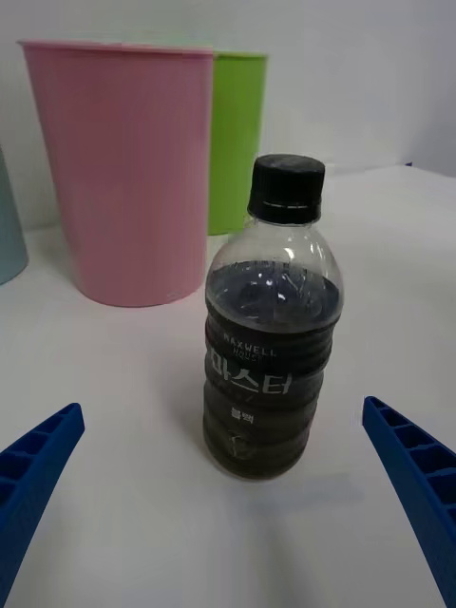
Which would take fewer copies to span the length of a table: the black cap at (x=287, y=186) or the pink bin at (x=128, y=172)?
the pink bin
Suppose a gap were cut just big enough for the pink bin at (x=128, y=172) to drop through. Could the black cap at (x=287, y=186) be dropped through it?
yes
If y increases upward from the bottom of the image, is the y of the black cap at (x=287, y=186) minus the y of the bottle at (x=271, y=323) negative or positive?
positive
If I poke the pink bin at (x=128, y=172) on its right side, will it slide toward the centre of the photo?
no
